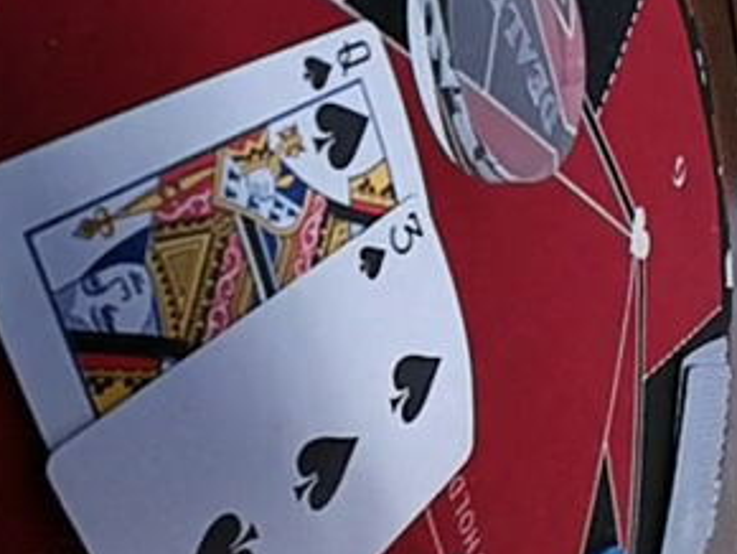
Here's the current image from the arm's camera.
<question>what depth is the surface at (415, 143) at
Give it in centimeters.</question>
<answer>I'd say 16.1 cm.</answer>
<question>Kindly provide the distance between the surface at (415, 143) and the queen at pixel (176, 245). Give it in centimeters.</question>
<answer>About 6.0 cm.</answer>
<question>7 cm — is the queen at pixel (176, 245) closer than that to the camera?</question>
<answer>no</answer>
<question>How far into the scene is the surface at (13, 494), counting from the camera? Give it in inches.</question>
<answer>Close to 4.0 in.</answer>
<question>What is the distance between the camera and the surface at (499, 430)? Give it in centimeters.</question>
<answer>19.2 cm or so.</answer>
